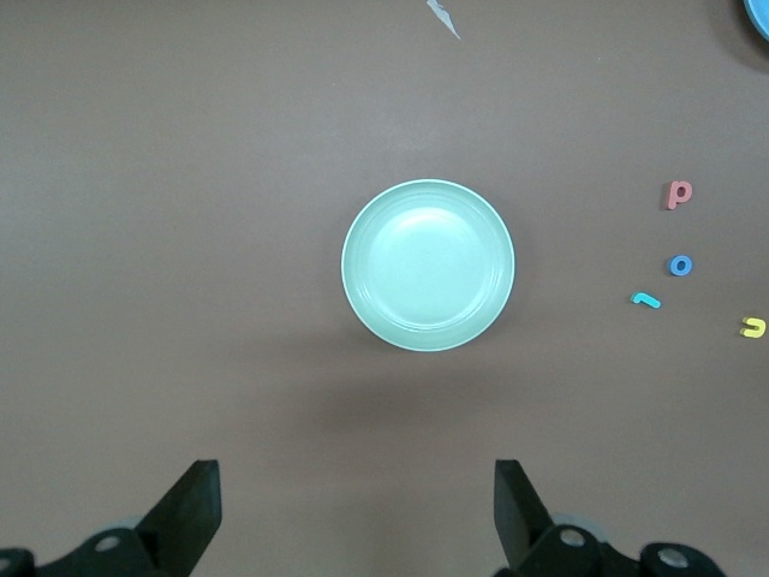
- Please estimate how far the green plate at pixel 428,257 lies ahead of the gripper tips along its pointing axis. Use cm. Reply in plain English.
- Only counting the approach direction, the green plate at pixel 428,257 is forward of the fingertip plane by 39.3 cm.
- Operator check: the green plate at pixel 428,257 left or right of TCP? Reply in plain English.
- The side of the gripper that the green plate at pixel 428,257 is on is the right.
